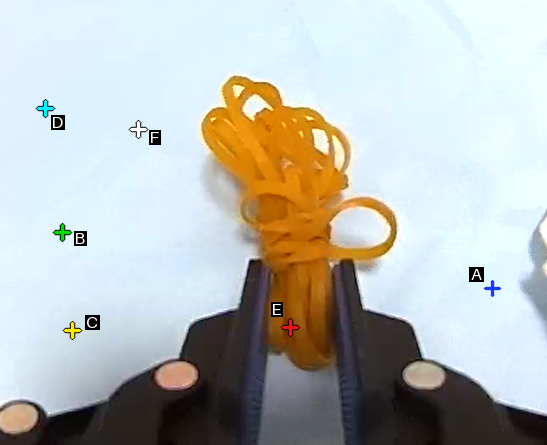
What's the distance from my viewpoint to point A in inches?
5.4 in
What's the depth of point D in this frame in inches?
6.3 in
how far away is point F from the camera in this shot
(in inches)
6.2 in
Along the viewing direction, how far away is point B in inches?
5.5 in
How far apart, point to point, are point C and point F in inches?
2.6 in
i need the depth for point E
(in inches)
4.8 in
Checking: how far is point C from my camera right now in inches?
5.0 in
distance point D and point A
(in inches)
5.9 in
